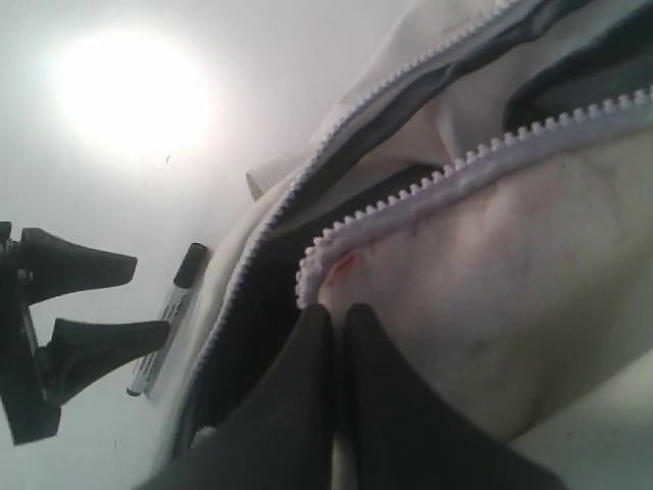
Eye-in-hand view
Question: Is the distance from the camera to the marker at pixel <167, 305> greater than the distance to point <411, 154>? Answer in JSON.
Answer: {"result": true}

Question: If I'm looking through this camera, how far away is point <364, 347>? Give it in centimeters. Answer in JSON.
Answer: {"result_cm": 9.5}

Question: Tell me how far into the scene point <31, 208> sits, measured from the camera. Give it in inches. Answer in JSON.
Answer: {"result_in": 22.4}

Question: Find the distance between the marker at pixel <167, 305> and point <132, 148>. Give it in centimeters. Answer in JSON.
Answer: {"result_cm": 15.6}

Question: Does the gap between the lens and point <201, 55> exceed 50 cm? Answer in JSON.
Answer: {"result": false}

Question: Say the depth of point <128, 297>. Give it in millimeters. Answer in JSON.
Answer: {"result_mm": 428}

